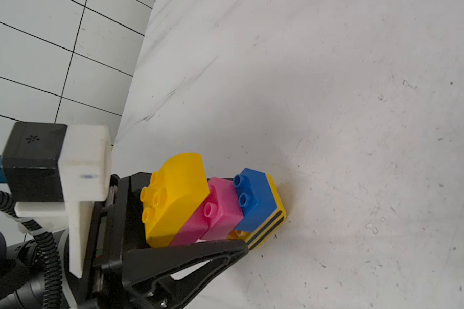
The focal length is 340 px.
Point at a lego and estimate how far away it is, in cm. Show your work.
Position in the image: (177, 191)
Opposite edges: (145, 228), (201, 158)
Size in pixels = √((201 - 145)² + (228 - 158)²) = 90 px
True size ≈ 5.7 cm
Depth = focal length × true size / size in pixels = 340 × 5.7 / 90 = 21.5 cm
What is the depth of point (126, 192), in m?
0.252
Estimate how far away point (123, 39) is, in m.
0.684
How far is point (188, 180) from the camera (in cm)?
22.3
